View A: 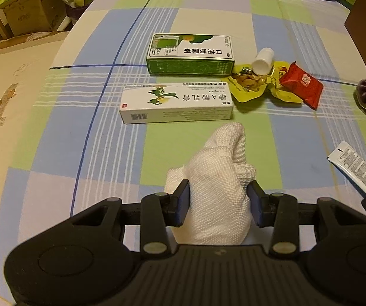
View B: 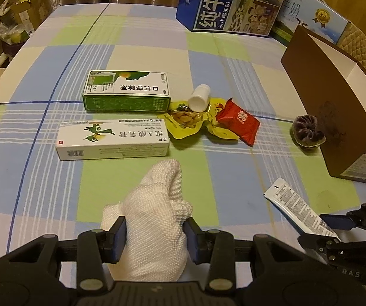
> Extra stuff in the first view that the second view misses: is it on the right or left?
Left
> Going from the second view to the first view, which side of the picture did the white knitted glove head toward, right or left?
Right
